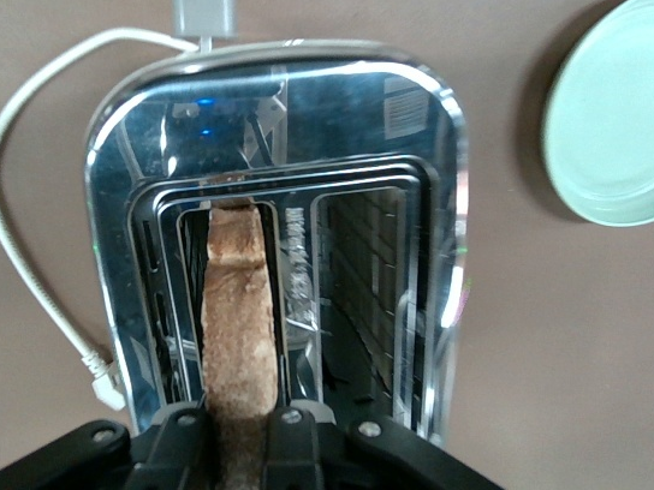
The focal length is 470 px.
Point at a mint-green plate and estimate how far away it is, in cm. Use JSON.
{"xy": [604, 111], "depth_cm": 39.0}
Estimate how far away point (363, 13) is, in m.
0.340
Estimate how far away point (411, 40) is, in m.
0.352
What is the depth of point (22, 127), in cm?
32.6
